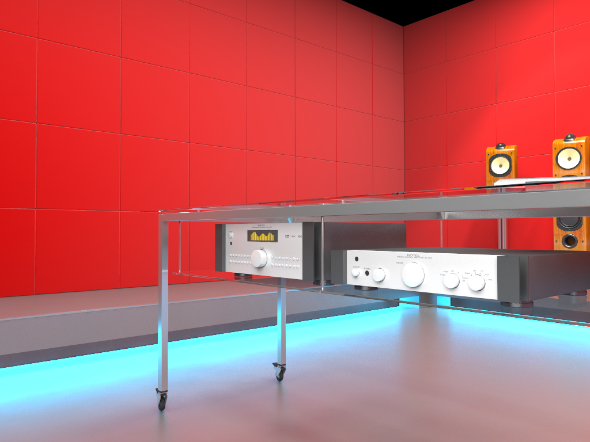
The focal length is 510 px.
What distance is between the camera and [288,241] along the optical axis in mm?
1300

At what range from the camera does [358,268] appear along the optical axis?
3.68 ft

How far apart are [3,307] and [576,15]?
176 inches

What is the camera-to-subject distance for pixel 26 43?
2.95 metres

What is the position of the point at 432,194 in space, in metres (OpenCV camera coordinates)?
(0.26, -0.05, 0.97)

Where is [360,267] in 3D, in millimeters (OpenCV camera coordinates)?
(144, 103, 1116)

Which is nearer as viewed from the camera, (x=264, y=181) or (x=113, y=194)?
(x=113, y=194)

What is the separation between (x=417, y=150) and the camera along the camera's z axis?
5.16 metres

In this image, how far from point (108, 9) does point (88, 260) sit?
1.61 m

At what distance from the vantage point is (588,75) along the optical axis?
13.0 ft

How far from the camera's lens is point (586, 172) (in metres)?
3.51

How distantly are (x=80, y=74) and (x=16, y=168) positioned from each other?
2.31ft

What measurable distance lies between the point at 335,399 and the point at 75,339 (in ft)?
4.09

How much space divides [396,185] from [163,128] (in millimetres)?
2581

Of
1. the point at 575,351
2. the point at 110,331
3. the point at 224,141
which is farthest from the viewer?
the point at 224,141

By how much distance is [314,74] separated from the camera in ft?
14.6

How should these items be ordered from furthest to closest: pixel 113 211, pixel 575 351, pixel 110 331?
pixel 113 211, pixel 575 351, pixel 110 331

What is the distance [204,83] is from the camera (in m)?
3.73

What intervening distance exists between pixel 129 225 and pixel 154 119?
738 mm

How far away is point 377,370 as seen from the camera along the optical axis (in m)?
2.26

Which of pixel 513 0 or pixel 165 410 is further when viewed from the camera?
pixel 513 0

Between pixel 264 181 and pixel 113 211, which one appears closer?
pixel 113 211

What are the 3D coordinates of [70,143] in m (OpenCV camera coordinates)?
(-1.36, -0.47, 3.10)
